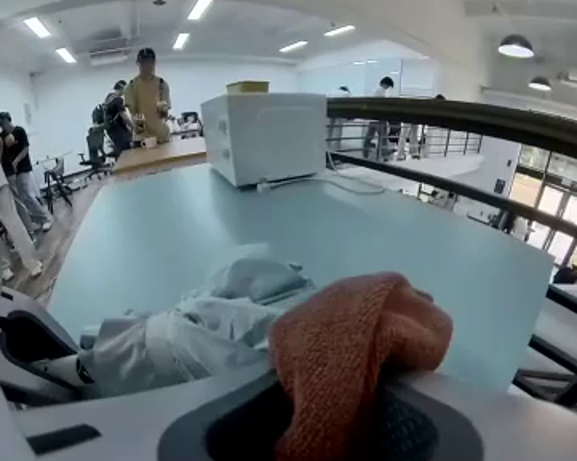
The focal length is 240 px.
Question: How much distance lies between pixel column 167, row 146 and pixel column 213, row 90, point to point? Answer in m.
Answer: 4.27

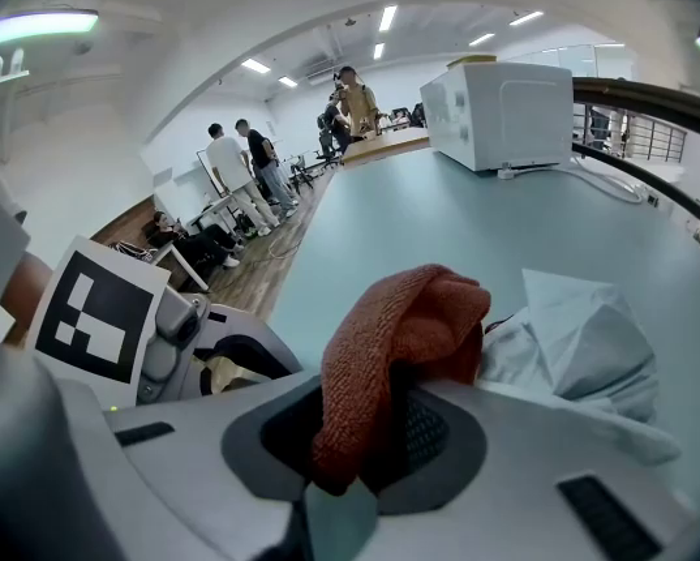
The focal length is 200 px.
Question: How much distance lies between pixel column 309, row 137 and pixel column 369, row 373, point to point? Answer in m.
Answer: 6.48

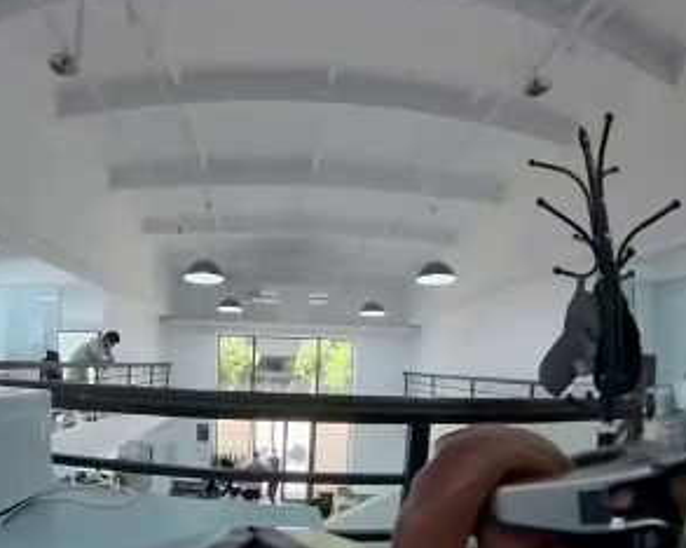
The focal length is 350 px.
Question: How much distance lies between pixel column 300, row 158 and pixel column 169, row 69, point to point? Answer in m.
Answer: 1.90

